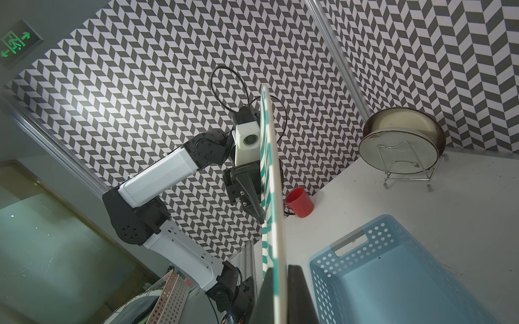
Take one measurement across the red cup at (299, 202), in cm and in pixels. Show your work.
Actual size ≈ 7.6 cm
Edges: (292, 209), (308, 195)
Apparent size = sqrt((308 - 292)^2 + (209 - 195)^2) = 21 px
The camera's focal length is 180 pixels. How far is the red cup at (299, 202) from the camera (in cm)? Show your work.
Distance from the camera = focal length * actual size / apparent size = 180 * 7.6 / 21 = 65.1 cm
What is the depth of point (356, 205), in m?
0.553
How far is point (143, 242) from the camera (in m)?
0.377
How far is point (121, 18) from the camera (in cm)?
56.2
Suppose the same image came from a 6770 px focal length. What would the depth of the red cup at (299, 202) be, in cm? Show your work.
Distance from the camera = focal length * actual size / apparent size = 6770 * 7.6 / 21 = 2450.1 cm
